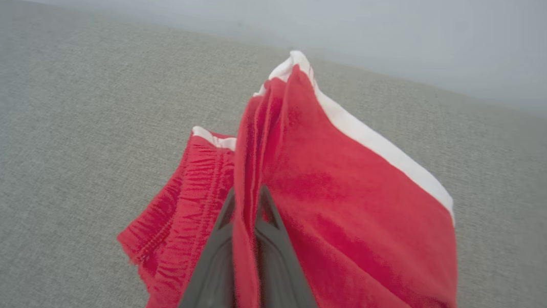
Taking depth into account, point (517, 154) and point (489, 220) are 76 mm apart.
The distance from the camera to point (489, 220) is 172 mm.
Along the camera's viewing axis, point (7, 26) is 289 mm out.
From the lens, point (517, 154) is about 208 mm away.
